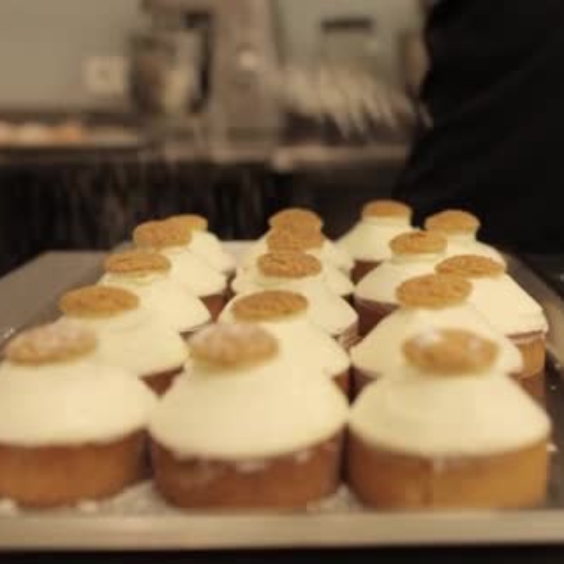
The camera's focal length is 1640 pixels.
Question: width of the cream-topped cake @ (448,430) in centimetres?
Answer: 8.0 cm

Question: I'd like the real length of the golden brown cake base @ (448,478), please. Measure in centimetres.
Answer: around 7.9 cm

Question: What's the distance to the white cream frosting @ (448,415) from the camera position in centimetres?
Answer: The camera is 65.5 cm from the white cream frosting @ (448,415).

